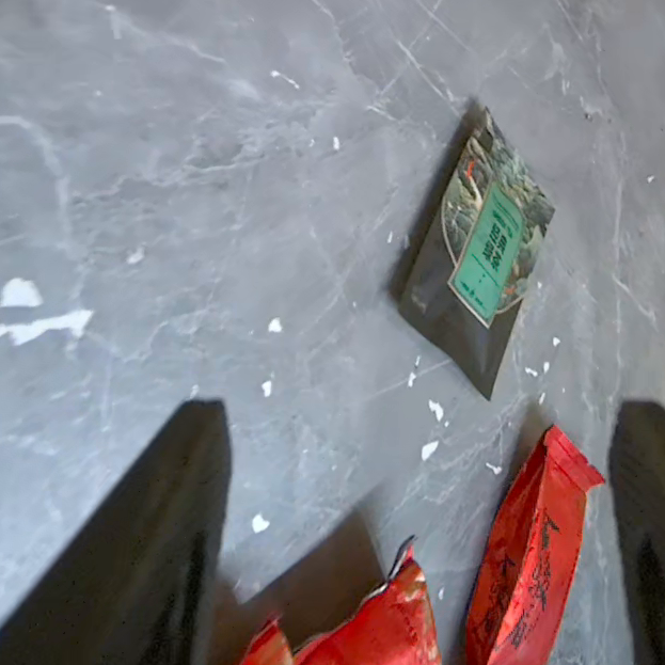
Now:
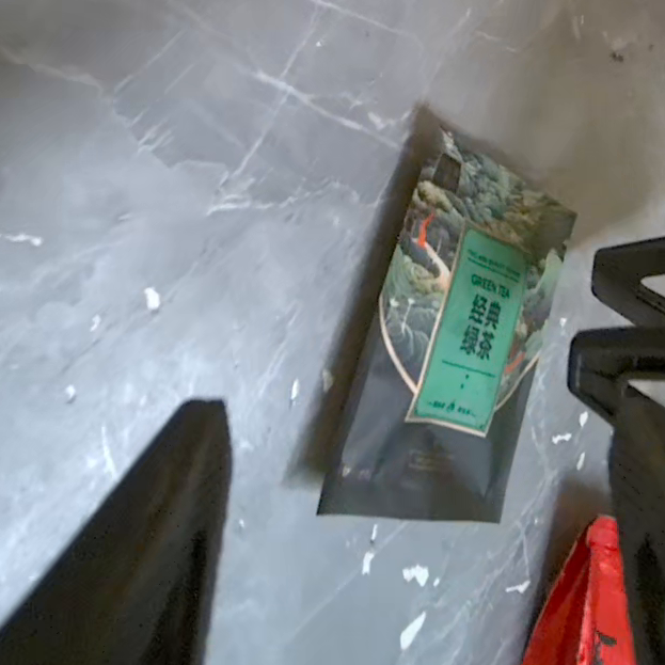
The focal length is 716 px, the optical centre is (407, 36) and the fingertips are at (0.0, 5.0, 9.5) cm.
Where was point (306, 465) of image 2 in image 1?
[389, 289]
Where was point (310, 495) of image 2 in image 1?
[390, 310]
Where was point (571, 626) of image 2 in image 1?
[528, 509]
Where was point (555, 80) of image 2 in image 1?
[548, 115]
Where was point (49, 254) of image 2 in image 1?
[300, 96]
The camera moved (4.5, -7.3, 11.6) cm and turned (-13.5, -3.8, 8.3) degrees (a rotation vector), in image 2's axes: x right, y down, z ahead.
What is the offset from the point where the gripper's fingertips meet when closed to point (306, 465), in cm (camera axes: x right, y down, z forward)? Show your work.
Same point in image 1: (389, 289)
Lens distortion: small
With the camera's turn undone = (389, 289) rotated by (13.5, 3.8, -8.3) degrees = (459, 108)
Disparity in y = 108 - 465 = -357 px
Pixels from centre = 108 - 36 = 72 px
Depth = (focal length * move down - pixels from centre * move ahead) / disparity = (716 * (-7.3) - 72 * 11.6) / (-357) = (-5226.8 - 835.2) / (-357) = -6062 / (-357) = 17.0 cm
Right of the camera ~ -2.4 cm
Down from the camera ~ 9.6 cm
From the fingertips = (right, down, depth) - fingertips = (-2.4, 9.6, 17.0) - (0.0, 5.0, 9.5) = (-2.4, 4.6, 7.5) cm
Would closing now pinch that exact spot? no
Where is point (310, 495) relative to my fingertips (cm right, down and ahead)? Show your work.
Same point in image 1: (390, 310)
Lens distortion: small
With the camera's turn undone = (390, 310) rotated by (13.5, 3.8, -8.3) degrees = (463, 127)
Disparity in y = 127 - 495 = -368 px
Pixels from centre = 127 - 36 = 91 px
Depth = (focal length * move down - pixels from centre * move ahead) / disparity = (716 * (-7.3) - 91 * 11.6) / (-368) = (-5226.8 - 1055.6) / (-368) = -6282.4 / (-368) = 17.1 cm
Right of the camera ~ -2.3 cm
Down from the camera ~ 10.3 cm
From the fingertips = (right, down, depth) - fingertips = (-2.3, 10.3, 17.1) - (0.0, 5.0, 9.5) = (-2.3, 5.3, 7.6) cm
Would closing now pinch that exact spot? no
